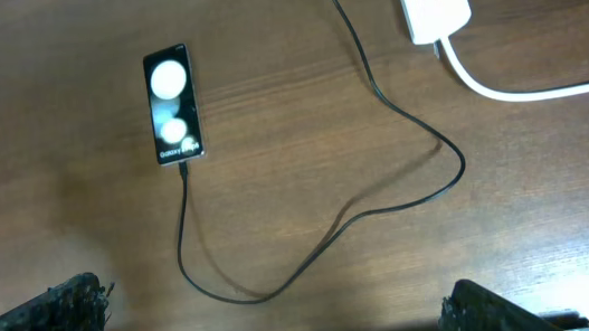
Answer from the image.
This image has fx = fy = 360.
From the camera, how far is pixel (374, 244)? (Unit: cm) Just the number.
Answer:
42.7
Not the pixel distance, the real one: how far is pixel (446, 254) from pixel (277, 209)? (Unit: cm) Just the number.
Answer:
20.0
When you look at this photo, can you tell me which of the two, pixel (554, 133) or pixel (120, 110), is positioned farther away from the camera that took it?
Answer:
pixel (120, 110)
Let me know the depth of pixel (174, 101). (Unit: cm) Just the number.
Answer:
49.8
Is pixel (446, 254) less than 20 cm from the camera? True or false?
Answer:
False
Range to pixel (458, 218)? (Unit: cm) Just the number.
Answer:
41.2
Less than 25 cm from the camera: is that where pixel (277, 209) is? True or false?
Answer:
False
